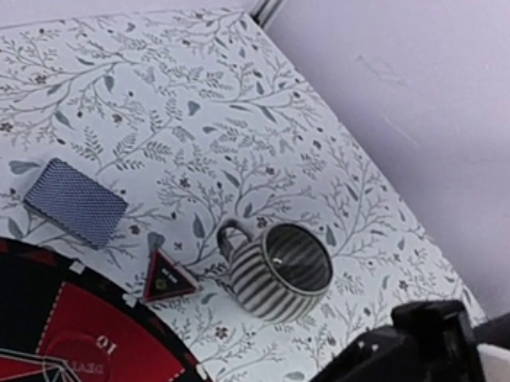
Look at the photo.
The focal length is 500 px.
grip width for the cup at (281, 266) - 0.105 metres
